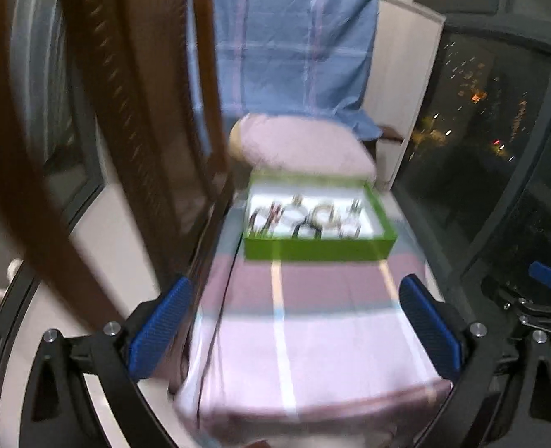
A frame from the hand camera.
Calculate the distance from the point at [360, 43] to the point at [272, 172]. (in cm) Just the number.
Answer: 85.7
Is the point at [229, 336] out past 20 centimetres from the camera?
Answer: yes
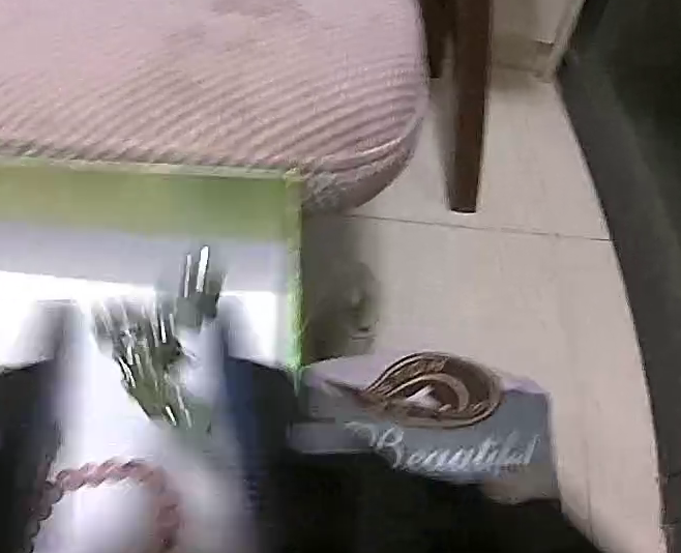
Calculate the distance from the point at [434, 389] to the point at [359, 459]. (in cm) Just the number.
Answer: 19.6
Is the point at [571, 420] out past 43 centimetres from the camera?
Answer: yes
